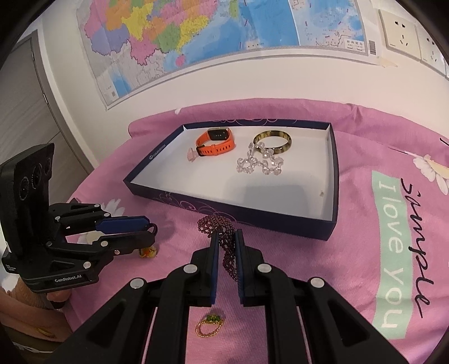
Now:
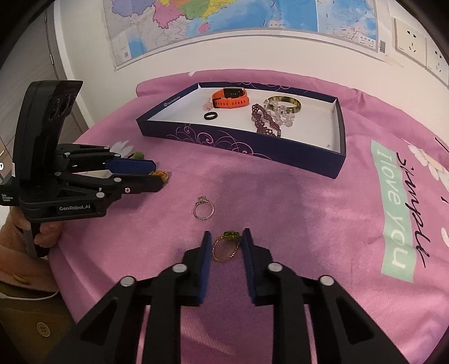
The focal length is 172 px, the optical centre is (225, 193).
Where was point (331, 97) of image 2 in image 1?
[323, 123]
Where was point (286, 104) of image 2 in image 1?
[274, 141]
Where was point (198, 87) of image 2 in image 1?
[184, 130]
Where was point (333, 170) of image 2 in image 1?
[323, 234]
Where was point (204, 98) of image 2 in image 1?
[190, 144]
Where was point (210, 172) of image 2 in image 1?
[194, 246]
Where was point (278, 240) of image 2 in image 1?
[257, 320]
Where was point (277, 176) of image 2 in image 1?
[260, 248]
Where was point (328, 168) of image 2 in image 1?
[318, 233]
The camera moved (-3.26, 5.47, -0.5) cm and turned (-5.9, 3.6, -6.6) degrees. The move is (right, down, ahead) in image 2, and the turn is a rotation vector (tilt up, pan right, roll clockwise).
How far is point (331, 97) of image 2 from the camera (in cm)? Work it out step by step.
Match in image 1: (323, 123)
Lens distortion: too large to triangulate
Depth by eye ≈ 22.4 cm
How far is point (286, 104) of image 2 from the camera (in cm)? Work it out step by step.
Match in image 1: (274, 141)
Lens distortion: too large to triangulate
Depth by eye ≈ 26.9 cm
